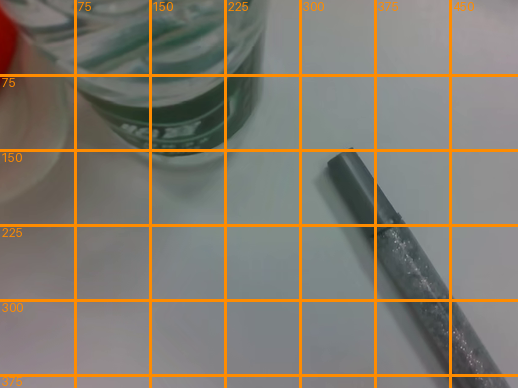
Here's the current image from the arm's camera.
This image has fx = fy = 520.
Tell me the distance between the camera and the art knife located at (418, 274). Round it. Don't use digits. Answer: Seven inches
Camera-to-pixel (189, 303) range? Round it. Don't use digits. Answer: Eight inches
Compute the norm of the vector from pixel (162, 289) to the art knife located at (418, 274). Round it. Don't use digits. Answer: Four inches
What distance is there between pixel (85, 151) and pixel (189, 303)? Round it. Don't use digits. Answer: Three inches
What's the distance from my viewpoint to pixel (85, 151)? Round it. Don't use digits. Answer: Eight inches
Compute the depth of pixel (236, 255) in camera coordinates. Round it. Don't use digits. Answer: Eight inches
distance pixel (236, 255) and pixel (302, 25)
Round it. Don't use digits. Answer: Four inches
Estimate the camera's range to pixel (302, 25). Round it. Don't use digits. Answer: Eight inches
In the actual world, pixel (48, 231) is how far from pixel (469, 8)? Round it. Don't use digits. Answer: Eight inches
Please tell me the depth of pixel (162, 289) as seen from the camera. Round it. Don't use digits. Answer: Eight inches
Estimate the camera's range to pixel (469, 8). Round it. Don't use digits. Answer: Nine inches
